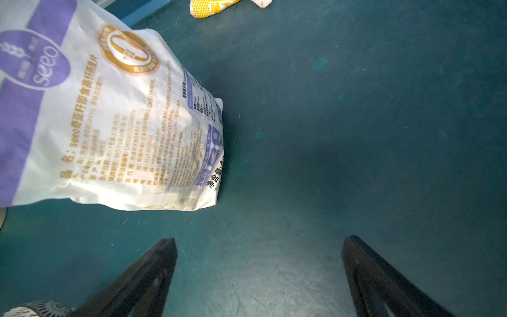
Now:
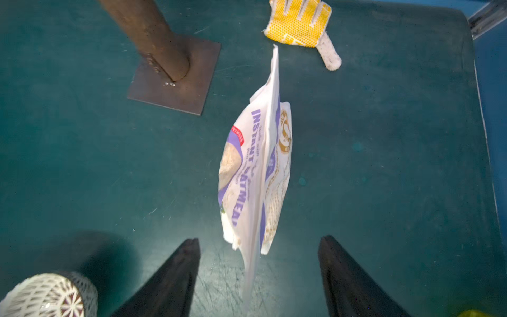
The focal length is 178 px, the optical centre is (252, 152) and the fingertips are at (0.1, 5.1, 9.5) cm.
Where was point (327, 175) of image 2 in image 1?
[289, 114]
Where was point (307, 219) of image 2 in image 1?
[275, 177]
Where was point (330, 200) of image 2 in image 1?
[300, 142]
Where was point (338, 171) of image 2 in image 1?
[302, 104]
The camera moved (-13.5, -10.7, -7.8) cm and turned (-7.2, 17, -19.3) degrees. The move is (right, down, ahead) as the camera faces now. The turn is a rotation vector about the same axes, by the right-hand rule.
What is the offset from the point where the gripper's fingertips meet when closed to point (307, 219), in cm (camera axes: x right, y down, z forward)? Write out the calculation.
Match in image 1: (275, 177)
Lens distortion: small
Without the rotation = (275, 177) rotated by (7.2, -17, 19.3) degrees = (217, 152)
Parallax in x = 217 - 307 = -90 px
Pixels from centre = 217 - 252 = -35 px
Depth = (focal length * move right - pixels from centre * move ahead) / parallax = (178 * (-13.5) - (-35) * (-7.8)) / (-90) = (-2403 - 273) / (-90) = -2676 / (-90) = 29.7 cm
Right of the camera ~ 9.1 cm
Down from the camera ~ 10.5 cm
From the fingertips = (right, down, depth) - fingertips = (9.1, 10.5, 29.7) - (0.1, 5.1, 9.5) = (9.0, 5.4, 20.2) cm
Between the fingers? no
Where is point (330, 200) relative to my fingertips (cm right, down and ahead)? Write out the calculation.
Match in image 1: (300, 142)
Lens distortion: small
Without the rotation = (300, 142) rotated by (7.2, -17, 19.3) degrees = (251, 128)
Parallax in x = 251 - 330 = -79 px
Pixels from centre = 251 - 252 = -1 px
Depth = (focal length * move right - pixels from centre * move ahead) / parallax = (178 * (-13.5) - (-1) * (-7.8)) / (-79) = (-2403 - 7.8) / (-79) = -2410.8 / (-79) = 30.5 cm
Right of the camera ~ 13.3 cm
Down from the camera ~ 7.7 cm
From the fingertips = (right, down, depth) - fingertips = (13.3, 7.7, 30.5) - (0.1, 5.1, 9.5) = (13.2, 2.6, 21.0) cm
Between the fingers? no
